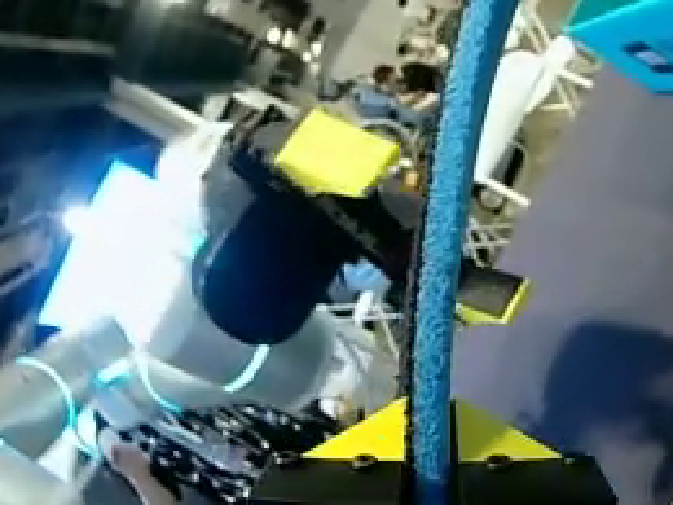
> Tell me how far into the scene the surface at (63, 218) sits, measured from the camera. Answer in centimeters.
Somewhere near 635.8 cm.
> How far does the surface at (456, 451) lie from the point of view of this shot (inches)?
Its depth is about 3.7 in.
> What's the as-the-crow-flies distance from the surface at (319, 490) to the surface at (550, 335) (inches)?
Close to 22.7 in.
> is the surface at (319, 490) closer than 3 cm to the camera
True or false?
false
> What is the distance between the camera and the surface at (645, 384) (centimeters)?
Roughly 39.4 cm from the viewpoint.
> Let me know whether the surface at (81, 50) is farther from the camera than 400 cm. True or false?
true
